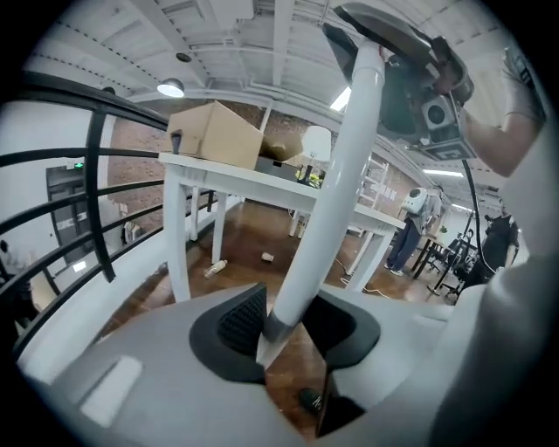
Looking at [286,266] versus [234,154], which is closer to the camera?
[234,154]

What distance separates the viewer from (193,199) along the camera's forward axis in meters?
1.036

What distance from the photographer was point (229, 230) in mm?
1620

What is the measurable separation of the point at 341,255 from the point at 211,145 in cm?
200.5

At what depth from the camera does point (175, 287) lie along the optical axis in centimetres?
42.5

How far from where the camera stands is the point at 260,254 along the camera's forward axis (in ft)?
4.351

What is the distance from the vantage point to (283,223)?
245.1 cm

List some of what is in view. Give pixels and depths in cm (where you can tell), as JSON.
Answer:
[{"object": "white broom handle", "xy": [341, 192]}, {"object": "small bottle", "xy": [217, 269], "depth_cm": 90.6}]

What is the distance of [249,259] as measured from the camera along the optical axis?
1189mm

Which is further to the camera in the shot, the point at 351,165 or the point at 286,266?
the point at 286,266

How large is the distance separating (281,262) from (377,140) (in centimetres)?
404.4

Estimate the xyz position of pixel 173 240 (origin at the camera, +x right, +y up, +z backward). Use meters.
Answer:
(-0.347, -0.065, -0.359)

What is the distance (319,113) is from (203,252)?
3.826m

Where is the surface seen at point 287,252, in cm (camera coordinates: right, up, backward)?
(9.2, -37.2, -150.4)

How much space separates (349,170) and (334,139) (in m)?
3.828

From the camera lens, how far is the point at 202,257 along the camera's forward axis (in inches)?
39.49

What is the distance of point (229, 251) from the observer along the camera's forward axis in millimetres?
1225
